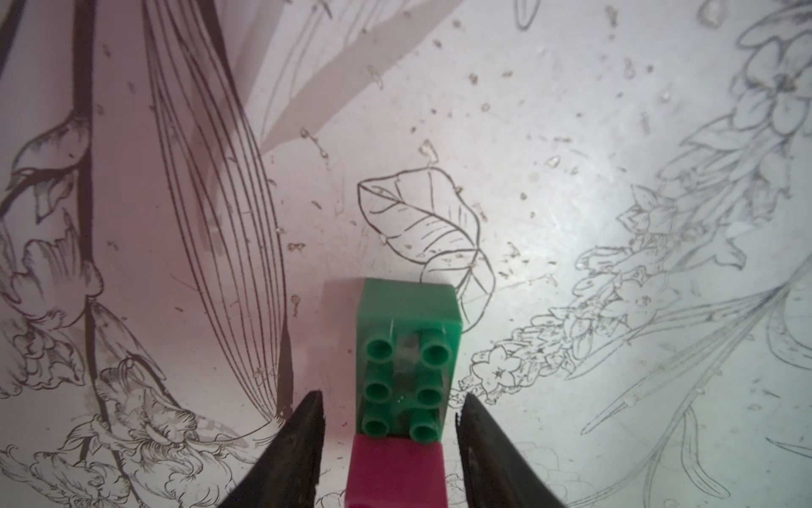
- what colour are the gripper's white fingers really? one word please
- black
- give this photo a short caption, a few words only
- gripper over toy bricks on floral surface
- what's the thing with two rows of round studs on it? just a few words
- a toy building brick
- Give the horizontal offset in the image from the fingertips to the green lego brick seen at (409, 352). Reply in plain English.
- The off-center distance of the green lego brick seen at (409, 352) from the gripper centerline is 5 mm to the right.
